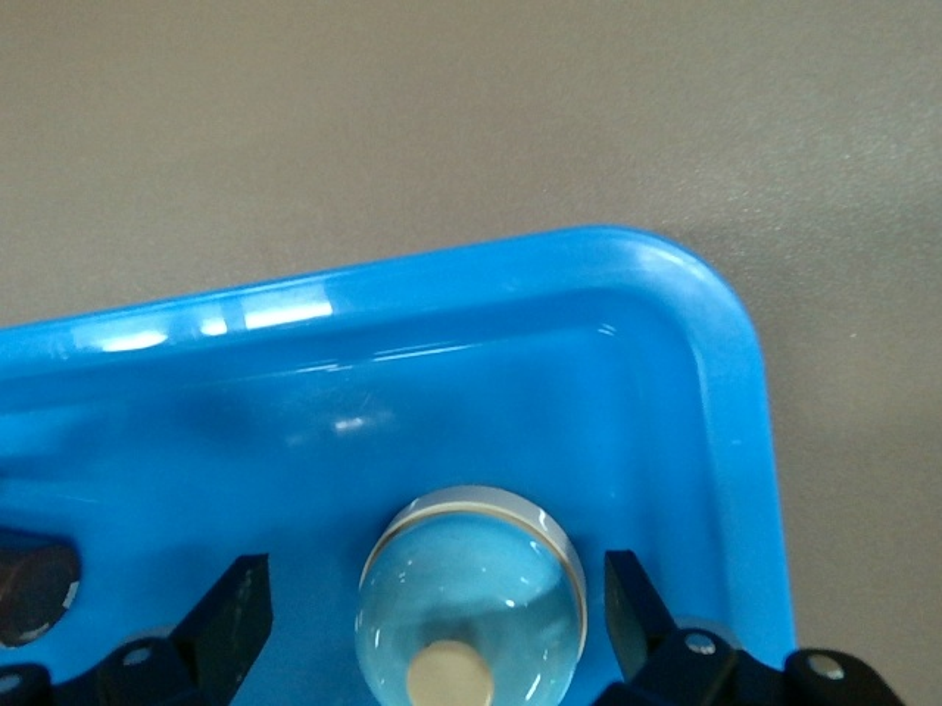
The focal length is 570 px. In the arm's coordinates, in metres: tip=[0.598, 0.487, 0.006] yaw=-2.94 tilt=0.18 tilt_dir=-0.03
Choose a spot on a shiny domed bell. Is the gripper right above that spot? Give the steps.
Shiny domed bell: pixel (467, 602)
Where the gripper would land: (436, 562)
Error right in the picture ≈ 0.014 m
Error up in the picture ≈ 0.003 m
Picture right, in the arm's axes = (cos(yaw), sin(yaw)) = (cos(-2.94), sin(-2.94)) = (-0.980, -0.200)
Picture up, in the arm's axes = (-sin(yaw), cos(yaw)) = (0.200, -0.980)
Move = error right × picture right + error up × picture up = 0.014 × (-0.980, -0.200) + 0.003 × (0.200, -0.980) = (-0.013, -0.006) m
Target = tip + move = (0.598, 0.487) + (-0.013, -0.006) = (0.585, 0.481) m
Length of the move = √((-0.013)² + (-0.006)²) = 0.014 m
Lined up (within 0.02 m)? 0.014 < 0.02, so yes
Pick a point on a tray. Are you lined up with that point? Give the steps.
Tray: pixel (707, 339)
Where the gripper would land: (436, 562)
Error right in the picture ≈ 0.067 m
Error up in the picture ≈ 0.065 m
Picture right, in the arm's axes = (cos(yaw), sin(yaw)) = (cos(-2.94), sin(-2.94)) = (-0.980, -0.200)
Picture up, in the arm's axes = (-sin(yaw), cos(yaw)) = (0.200, -0.980)
Move = error right × picture right + error up × picture up = 0.067 × (-0.980, -0.200) + 0.065 × (0.200, -0.980) = (-0.053, -0.077) m
Target = tip + move = (0.598, 0.487) + (-0.053, -0.077) = (0.545, 0.410) m
Length of the move = √((-0.053)² + (-0.077)²) = 0.093 m
Lined up (within 0.02 m)? 0.093 ≥ 0.02, so no
